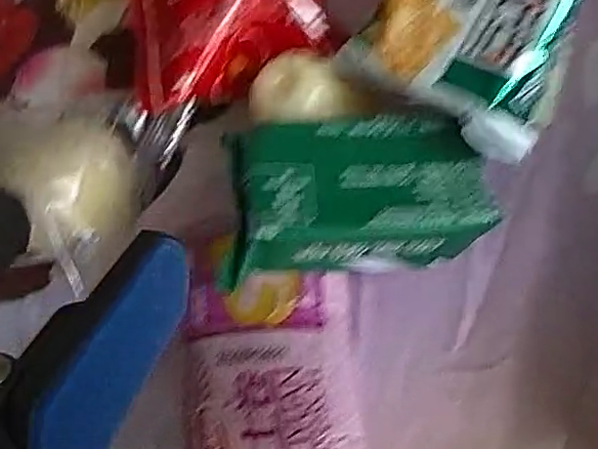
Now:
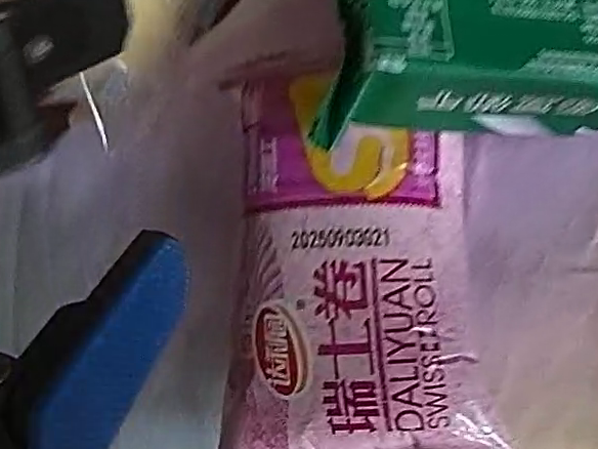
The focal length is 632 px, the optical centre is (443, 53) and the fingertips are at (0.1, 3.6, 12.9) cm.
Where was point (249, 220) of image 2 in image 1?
[188, 345]
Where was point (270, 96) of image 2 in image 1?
[198, 253]
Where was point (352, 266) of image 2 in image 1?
[259, 375]
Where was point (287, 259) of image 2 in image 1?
[214, 373]
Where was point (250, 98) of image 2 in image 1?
[187, 254]
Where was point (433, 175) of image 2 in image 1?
[318, 306]
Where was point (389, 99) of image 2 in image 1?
[271, 257]
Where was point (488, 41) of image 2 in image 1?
[341, 207]
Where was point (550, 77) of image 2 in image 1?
[389, 230]
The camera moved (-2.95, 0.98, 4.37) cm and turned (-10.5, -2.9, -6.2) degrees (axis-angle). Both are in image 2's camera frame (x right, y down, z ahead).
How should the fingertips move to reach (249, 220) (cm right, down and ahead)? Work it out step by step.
In image 1: (188, 345)
Lens distortion: too large to triangulate
Depth ≈ 12.3 cm
Right of the camera ≈ -4.0 cm
Down from the camera ≈ 3.5 cm
From the fingertips = (right, down, depth) − fingertips = (-4.0, 3.5, 12.3) − (0.1, 3.6, 12.9) = (-4.1, -0.1, -0.6) cm
Is that point where the fingertips would close? maybe
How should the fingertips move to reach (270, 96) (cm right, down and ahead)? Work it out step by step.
In image 1: (198, 253)
Lens distortion: too large to triangulate
Depth ≈ 13.9 cm
Right of the camera = (x − centre x) × depth ÷ focal length = (270 − 443) × 13.9 ÷ 632 = -3.8 cm
Down from the camera = (y − centre y) × depth ÷ focal length = (96 − 53) × 13.9 ÷ 632 = 0.9 cm
From the fingertips = (right, down, depth) − fingertips = (-3.8, 0.9, 13.9) − (0.1, 3.6, 12.9) = (-3.9, -2.7, 1.0) cm
Is that point where the fingertips would close? no
